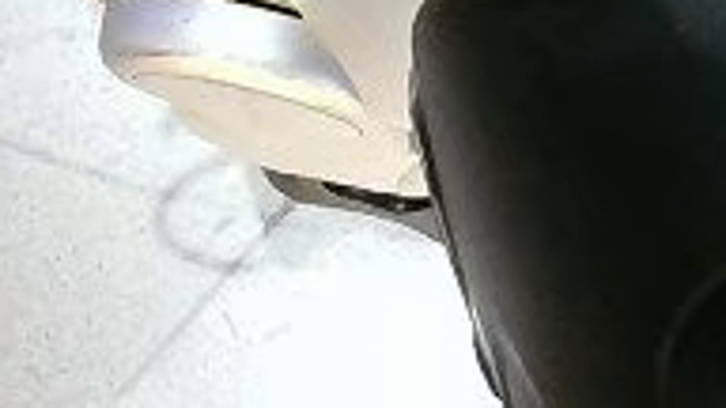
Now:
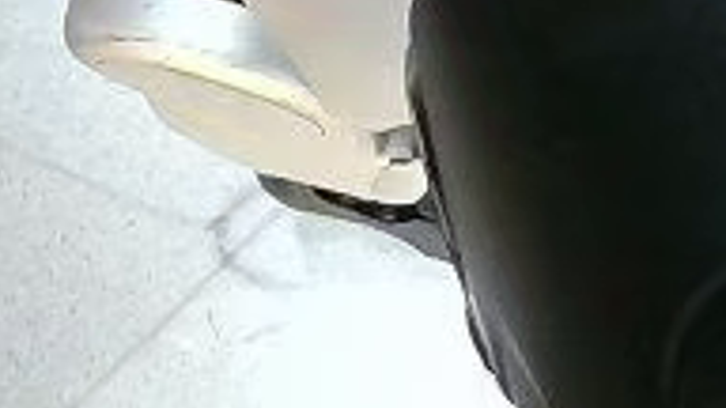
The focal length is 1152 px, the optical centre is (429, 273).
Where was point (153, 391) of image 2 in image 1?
[175, 396]
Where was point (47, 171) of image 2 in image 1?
[52, 184]
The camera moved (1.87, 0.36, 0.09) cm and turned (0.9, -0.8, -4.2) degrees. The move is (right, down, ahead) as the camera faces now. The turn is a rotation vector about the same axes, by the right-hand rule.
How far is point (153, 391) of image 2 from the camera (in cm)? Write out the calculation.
In image 1: (175, 396)
Lens distortion: small
Corrected for the turn = (175, 396) rotated by (-0.9, 0.8, 4.2) degrees = (182, 396)
Shift in x = 182 - 153 = 29 px
Pixels from centre = 182 - 429 = -247 px
Depth = (focal length * move right - pixels from centre * move ahead) / shift = (1152 * 1.87 - (-247) * 0.09) / 29 = (2154.24 - (-22.23)) / 29 = 2176.47 / 29 = 75.1 cm
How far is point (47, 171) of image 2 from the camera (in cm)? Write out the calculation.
In image 1: (52, 184)
Lens distortion: small
Corrected for the turn = (52, 184) rotated by (-0.9, 0.8, 4.2) degrees = (77, 176)
Shift in x = 77 - 47 = 30 px
Pixels from centre = 77 - 429 = -352 px
Depth = (focal length * move right - pixels from centre * move ahead) / shift = (1152 * 1.87 - (-352) * 0.09) / 30 = (2154.24 - (-31.68)) / 30 = 2185.92 / 30 = 72.9 cm
